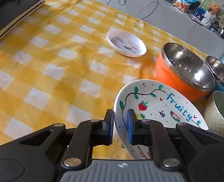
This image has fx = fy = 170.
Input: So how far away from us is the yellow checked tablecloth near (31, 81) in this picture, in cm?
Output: about 22.1 centimetres
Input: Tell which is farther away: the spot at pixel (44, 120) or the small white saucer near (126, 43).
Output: the small white saucer near (126, 43)
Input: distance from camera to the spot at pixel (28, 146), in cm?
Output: about 6.9 centimetres
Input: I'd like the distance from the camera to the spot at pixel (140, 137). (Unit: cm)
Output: about 10.5 centimetres
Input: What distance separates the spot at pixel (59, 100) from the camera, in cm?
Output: about 22.1 centimetres
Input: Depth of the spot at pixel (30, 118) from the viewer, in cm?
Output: about 18.7 centimetres
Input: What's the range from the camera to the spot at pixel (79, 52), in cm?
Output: about 29.9 centimetres
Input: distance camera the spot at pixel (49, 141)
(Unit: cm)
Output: about 7.8 centimetres
